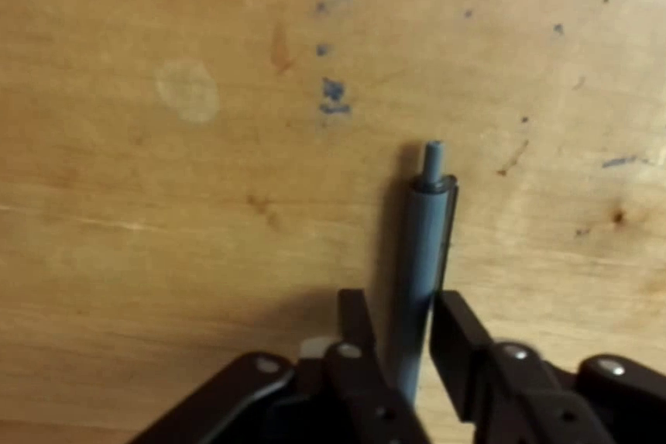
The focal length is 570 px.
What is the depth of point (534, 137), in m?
0.15
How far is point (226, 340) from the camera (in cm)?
18.1
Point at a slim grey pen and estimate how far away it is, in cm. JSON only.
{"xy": [430, 204], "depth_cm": 15.0}
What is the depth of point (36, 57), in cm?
13.5
